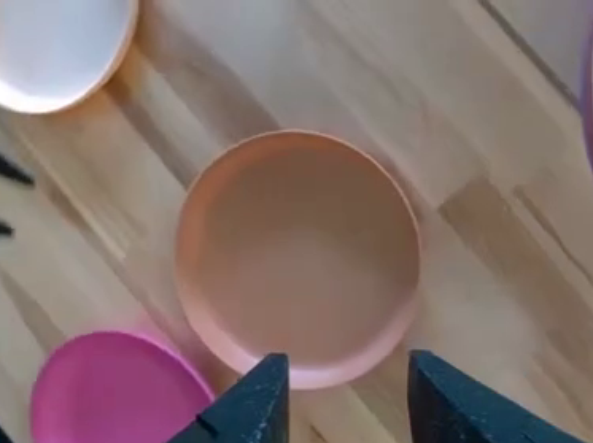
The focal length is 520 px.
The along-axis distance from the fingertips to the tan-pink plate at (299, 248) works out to 11 inches.
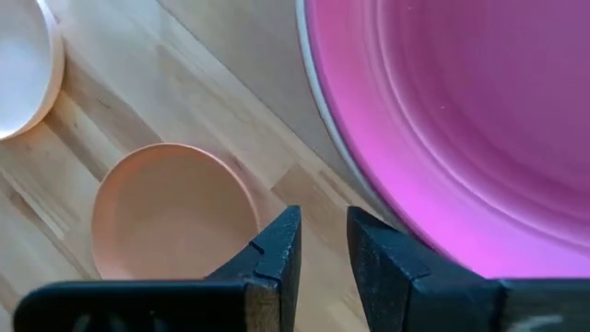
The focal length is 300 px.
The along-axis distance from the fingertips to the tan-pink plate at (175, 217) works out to 7 inches.
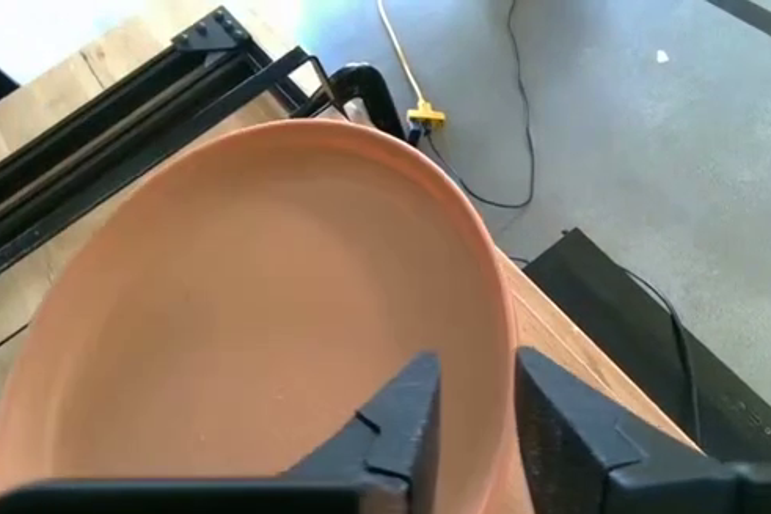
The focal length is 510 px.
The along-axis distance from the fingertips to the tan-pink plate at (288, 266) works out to 4 inches.
